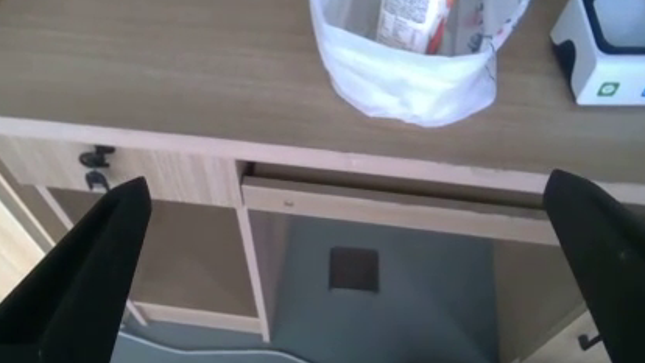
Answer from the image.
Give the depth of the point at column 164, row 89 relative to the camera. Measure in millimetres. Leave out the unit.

518

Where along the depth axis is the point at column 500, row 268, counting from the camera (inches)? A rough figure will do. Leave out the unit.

45

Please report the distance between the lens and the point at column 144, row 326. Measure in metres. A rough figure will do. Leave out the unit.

1.07

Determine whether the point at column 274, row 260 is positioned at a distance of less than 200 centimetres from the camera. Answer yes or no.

Yes

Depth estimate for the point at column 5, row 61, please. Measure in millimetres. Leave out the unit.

532

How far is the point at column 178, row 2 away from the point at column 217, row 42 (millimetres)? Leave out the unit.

87

